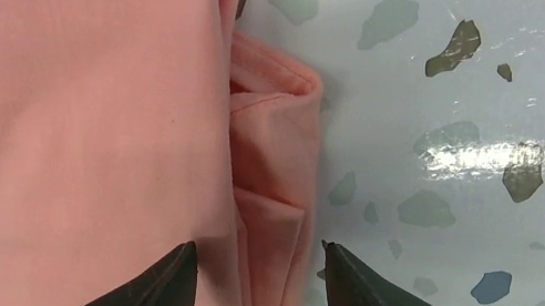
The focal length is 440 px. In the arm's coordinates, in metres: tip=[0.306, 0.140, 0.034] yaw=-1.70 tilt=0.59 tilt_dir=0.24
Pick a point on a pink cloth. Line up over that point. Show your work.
Pink cloth: pixel (81, 139)
Going straight down, the gripper lands at: (262, 248)
Gap right in the image ≈ -0.060 m
Gap up in the image ≈ 0.039 m
Image right, in the arm's axes = (cos(yaw), sin(yaw)) = (cos(-1.70), sin(-1.70)) = (-0.129, -0.992)
Image up, in the arm's axes = (-sin(yaw), cos(yaw)) = (0.992, -0.129)
Move = gap right × image right + gap up × image up = -0.060 × (-0.129, -0.992) + 0.039 × (0.992, -0.129) = (0.046, 0.054) m
Target = tip + move = (0.306, 0.140) + (0.046, 0.054) = (0.352, 0.194) m
Distance to move = √(0.046² + 0.054²) = 0.071 m
Lined up already (within 0.02 m)? 0.071 ≥ 0.02, so no
